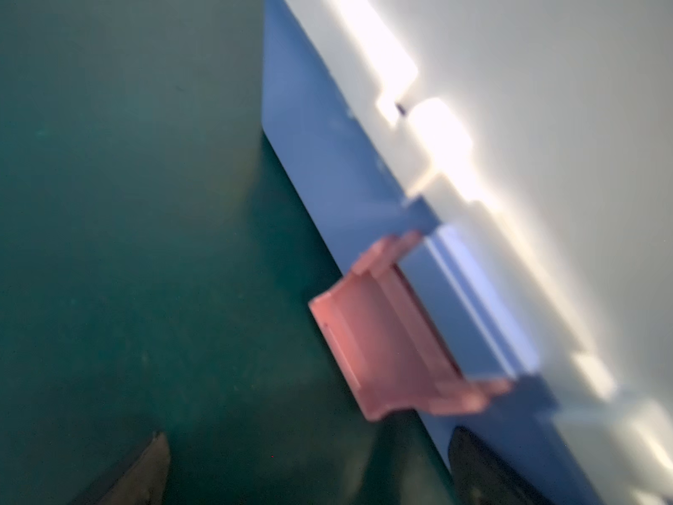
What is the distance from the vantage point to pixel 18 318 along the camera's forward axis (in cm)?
8.6

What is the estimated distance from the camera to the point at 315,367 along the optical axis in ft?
0.36

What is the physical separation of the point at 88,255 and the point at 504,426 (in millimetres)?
146

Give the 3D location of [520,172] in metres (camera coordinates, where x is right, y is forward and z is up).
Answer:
(0.031, 0.053, 0.013)

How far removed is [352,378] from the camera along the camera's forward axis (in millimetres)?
107

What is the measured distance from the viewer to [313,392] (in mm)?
108

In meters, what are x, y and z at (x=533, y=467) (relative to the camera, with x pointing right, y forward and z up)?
(0.046, 0.068, -0.047)

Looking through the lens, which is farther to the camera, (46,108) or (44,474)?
(46,108)

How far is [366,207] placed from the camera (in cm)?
9.0

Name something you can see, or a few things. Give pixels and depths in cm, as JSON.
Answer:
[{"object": "pink latch", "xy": [382, 350], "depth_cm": 9.3}]

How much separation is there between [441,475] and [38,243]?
6.33 inches

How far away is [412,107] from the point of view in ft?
0.20

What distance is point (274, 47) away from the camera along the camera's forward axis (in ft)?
0.34

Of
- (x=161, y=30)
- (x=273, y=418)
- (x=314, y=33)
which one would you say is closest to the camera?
(x=314, y=33)

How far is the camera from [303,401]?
0.10 m

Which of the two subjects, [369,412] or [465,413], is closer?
[465,413]

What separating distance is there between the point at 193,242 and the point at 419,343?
0.310 feet

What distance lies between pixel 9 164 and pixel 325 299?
138mm
